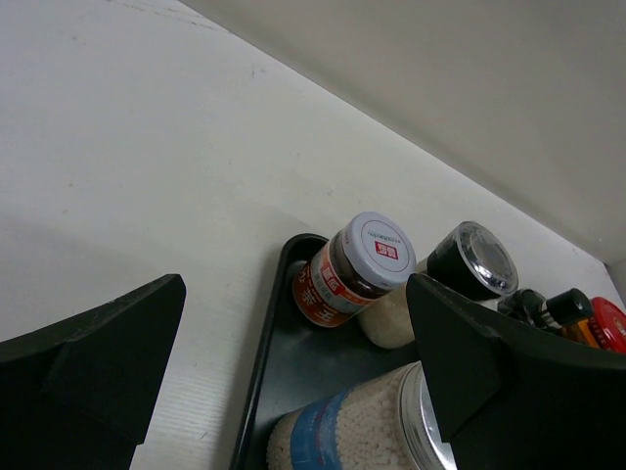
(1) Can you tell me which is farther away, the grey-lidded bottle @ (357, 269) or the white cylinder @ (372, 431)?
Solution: grey-lidded bottle
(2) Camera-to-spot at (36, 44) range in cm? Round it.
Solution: 34
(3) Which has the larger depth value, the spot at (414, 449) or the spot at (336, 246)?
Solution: spot at (336, 246)
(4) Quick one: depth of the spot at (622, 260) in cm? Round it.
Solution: 81
